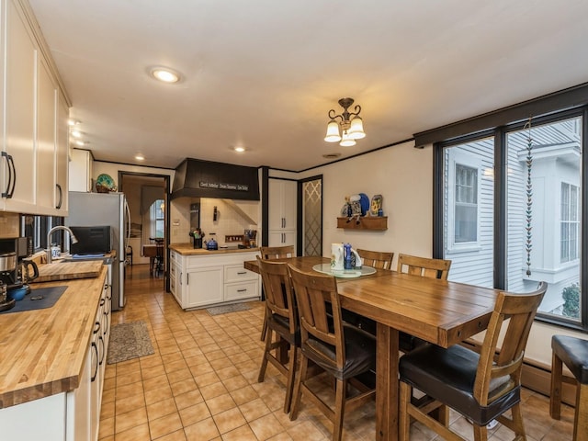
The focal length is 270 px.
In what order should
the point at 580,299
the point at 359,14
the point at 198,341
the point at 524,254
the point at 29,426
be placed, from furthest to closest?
the point at 198,341
the point at 524,254
the point at 580,299
the point at 359,14
the point at 29,426

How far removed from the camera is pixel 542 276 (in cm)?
245

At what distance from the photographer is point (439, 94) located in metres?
2.18

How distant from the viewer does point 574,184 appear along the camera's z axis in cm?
221

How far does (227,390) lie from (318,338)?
3.31 feet

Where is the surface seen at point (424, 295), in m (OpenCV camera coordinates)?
(0.79, 0.46, 1.67)

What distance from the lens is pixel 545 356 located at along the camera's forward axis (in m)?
2.26

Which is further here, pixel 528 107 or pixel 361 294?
pixel 528 107

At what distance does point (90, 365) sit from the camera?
1.25m

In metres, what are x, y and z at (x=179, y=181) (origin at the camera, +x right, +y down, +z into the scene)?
(-1.90, -0.65, 4.56)

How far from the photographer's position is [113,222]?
13.0 feet

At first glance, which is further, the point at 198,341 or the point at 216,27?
the point at 198,341

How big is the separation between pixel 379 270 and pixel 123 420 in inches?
87.6

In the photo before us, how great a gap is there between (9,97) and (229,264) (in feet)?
11.4

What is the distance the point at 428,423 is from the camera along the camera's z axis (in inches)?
55.6

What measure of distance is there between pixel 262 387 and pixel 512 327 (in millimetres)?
1809

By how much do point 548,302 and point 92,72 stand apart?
13.0 ft

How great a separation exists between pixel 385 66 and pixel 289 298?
1.67 metres

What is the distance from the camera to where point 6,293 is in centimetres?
145

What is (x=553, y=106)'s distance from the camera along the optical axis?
2.14 metres

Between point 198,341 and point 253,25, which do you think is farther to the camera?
point 198,341

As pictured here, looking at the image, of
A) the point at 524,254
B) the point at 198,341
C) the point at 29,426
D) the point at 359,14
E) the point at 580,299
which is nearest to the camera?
the point at 29,426

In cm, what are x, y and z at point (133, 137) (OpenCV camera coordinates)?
(-191, -99, 327)
